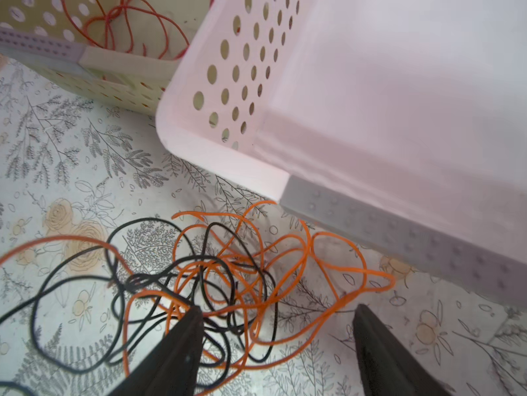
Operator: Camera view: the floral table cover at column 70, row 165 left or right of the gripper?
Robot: Left.
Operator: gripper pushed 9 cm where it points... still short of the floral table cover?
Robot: Yes.
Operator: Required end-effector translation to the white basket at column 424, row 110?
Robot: 10.9 cm to the right, 6.4 cm up, 10.7 cm forward.
